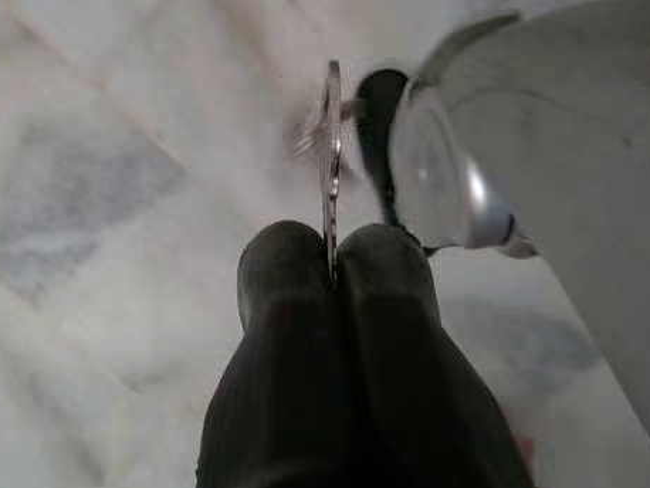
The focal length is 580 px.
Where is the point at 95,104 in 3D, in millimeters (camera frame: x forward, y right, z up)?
(593, -243, 148)

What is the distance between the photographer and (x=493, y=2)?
57.2 cm

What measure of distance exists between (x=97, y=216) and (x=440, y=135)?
1.580ft

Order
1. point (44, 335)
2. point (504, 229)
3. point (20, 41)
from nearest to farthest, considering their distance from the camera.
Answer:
point (504, 229), point (20, 41), point (44, 335)

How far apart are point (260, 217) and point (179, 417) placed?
263 mm

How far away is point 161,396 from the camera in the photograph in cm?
67.0

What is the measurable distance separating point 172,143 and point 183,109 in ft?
0.125

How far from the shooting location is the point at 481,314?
0.646 metres

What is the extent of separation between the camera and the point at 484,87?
0.634 ft

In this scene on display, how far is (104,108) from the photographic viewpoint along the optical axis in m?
0.594

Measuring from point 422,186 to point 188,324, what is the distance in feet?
1.436

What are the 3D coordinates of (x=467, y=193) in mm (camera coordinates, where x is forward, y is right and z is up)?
(230, 56, 20)

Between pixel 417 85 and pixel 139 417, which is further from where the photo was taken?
pixel 139 417

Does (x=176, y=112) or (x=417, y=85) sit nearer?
(x=417, y=85)

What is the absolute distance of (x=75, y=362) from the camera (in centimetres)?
65.8

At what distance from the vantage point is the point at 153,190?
2.019 ft

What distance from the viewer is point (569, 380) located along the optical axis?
2.179ft
